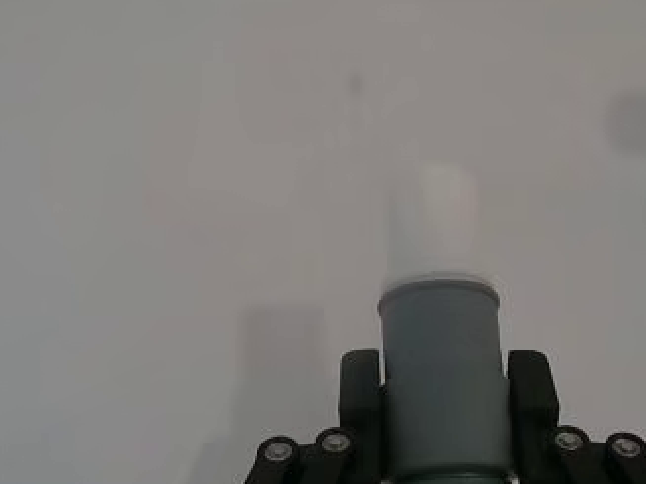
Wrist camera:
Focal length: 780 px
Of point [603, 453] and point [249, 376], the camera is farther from point [249, 376].
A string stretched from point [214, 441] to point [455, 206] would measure 3 inches.
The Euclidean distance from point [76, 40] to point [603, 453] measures 8 inches.
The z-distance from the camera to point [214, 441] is 8 inches.
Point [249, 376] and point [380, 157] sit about 3 inches from each other.
